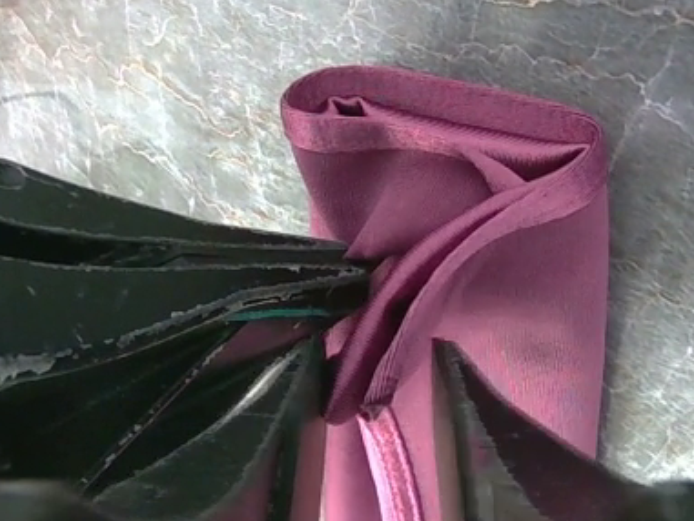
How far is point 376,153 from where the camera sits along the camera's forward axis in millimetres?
155

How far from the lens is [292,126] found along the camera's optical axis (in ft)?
0.522

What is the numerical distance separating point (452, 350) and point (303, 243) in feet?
0.127

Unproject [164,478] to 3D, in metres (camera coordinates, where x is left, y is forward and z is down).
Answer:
(0.020, 0.081, 0.024)

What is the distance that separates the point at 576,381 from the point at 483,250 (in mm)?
42

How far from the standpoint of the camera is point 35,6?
0.986 ft

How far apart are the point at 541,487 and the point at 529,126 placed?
9.3 cm

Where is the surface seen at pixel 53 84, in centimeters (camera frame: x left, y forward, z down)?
(12.7, 31.6, -7.7)

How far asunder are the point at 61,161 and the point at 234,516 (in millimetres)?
311

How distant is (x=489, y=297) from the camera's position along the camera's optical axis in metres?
0.157

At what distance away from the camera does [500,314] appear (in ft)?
0.518

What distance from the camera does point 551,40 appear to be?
0.145 metres

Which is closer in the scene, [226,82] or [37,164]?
[226,82]

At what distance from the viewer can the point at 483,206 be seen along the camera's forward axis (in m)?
0.139

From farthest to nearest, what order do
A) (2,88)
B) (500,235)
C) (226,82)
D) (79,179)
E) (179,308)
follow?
(2,88), (79,179), (226,82), (500,235), (179,308)

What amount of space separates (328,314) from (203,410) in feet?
0.105

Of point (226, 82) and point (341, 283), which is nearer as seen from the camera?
point (341, 283)

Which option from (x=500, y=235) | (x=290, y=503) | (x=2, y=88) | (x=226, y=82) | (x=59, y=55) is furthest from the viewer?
(x=2, y=88)

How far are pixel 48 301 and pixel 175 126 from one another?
0.172 m

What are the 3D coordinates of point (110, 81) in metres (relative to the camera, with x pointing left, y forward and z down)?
(0.091, 0.280, -0.069)

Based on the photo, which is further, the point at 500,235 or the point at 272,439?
the point at 500,235

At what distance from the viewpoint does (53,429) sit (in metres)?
0.123

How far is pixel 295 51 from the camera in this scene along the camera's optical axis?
20.1cm
